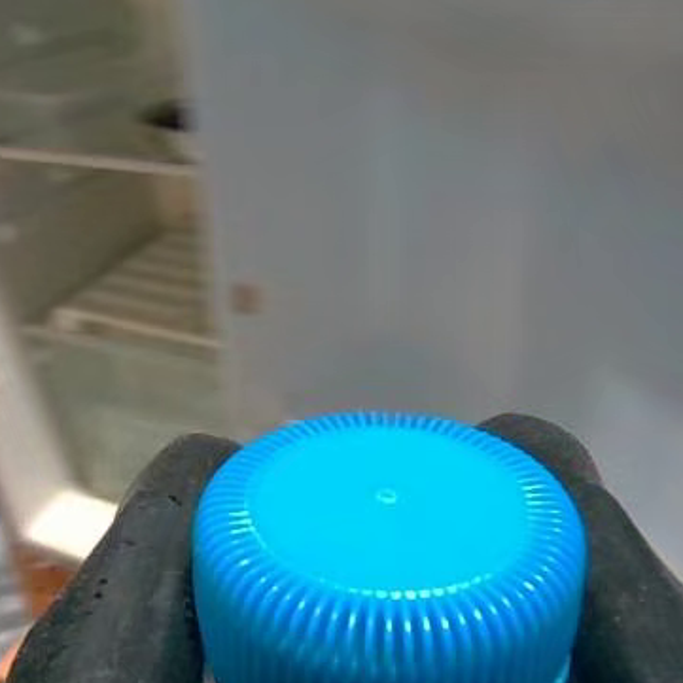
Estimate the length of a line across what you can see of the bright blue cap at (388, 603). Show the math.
Real size: about 3.1 cm
Endpoints: (196, 596), (578, 611)
Apparent size = sqrt((578 - 196)^2 + (611 - 596)^2) = 382 px
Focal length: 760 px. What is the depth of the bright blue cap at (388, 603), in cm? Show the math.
Depth = focal length * real size / apparent size = 760 * 3.1 / 382 = 6.2 cm
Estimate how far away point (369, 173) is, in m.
0.298
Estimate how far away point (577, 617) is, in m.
0.062
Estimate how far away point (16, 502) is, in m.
0.833
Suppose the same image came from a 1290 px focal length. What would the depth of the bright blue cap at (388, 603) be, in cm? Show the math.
Depth = focal length * real size / apparent size = 1290 * 3.1 / 382 = 10.5 cm
